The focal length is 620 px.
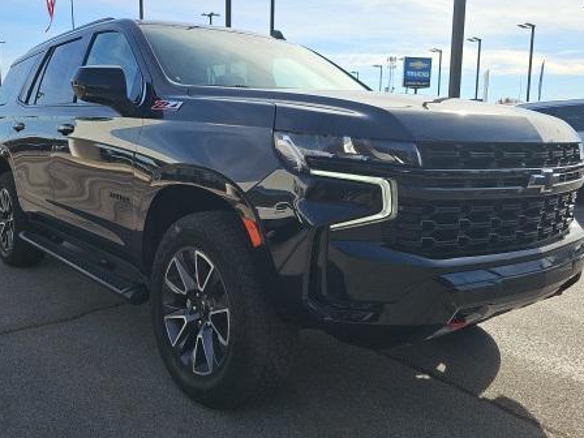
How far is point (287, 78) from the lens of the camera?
3813mm

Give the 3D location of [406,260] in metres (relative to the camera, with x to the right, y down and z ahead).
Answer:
(0.43, 0.15, 2.40)

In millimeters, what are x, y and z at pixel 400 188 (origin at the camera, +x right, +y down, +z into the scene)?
(414, -118, 2418)

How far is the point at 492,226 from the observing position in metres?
2.69

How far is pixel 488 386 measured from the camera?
133 inches

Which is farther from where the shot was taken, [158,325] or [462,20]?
[462,20]

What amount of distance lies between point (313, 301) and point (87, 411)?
129 centimetres

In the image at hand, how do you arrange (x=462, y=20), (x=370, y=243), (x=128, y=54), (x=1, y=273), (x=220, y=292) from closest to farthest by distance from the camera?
1. (x=370, y=243)
2. (x=220, y=292)
3. (x=128, y=54)
4. (x=1, y=273)
5. (x=462, y=20)

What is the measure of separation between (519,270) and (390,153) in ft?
2.58

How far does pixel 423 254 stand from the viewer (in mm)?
2468

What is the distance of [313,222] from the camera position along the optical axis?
2416mm

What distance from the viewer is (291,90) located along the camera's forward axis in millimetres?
3177

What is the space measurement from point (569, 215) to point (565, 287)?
1.33 feet

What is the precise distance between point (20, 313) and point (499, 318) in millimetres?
3385

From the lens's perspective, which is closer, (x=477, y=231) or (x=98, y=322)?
(x=477, y=231)

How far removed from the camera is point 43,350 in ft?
11.9

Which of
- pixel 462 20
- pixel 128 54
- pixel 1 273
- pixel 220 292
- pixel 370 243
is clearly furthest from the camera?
pixel 462 20

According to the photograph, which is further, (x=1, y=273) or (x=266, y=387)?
(x=1, y=273)

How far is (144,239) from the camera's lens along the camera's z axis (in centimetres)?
339

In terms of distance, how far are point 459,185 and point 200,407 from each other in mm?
1589

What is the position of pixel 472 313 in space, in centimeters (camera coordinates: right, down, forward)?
(72, 38, 258)

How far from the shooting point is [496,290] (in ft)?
8.41

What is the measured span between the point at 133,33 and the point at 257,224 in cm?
178
